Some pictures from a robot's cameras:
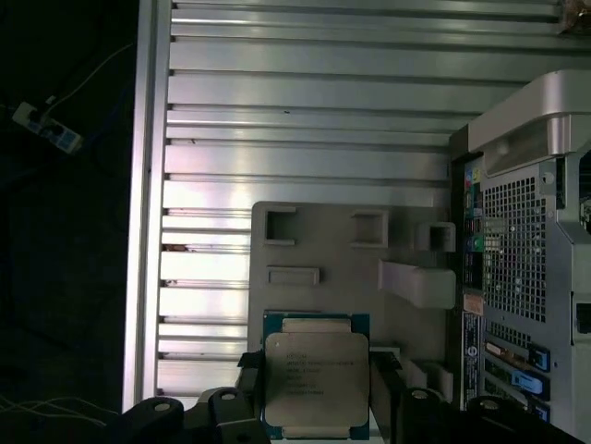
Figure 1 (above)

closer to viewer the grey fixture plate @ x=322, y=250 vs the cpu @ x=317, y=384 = cpu
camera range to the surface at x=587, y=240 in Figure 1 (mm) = 243
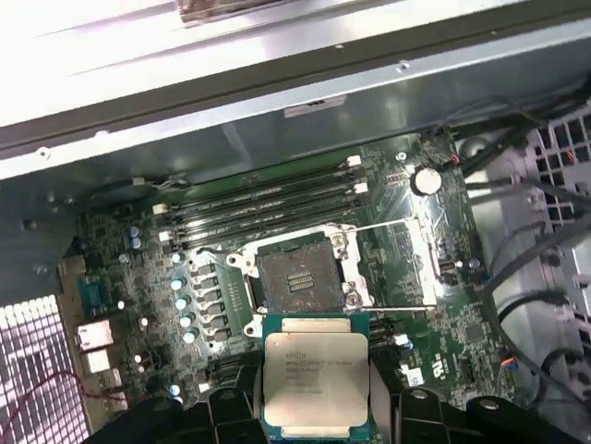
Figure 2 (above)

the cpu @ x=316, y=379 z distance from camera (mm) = 147
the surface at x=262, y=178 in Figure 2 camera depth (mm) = 286
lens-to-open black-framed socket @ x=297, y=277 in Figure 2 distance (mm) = 282
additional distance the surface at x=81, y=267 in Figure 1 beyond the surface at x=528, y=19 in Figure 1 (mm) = 776
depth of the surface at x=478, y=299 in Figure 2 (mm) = 286
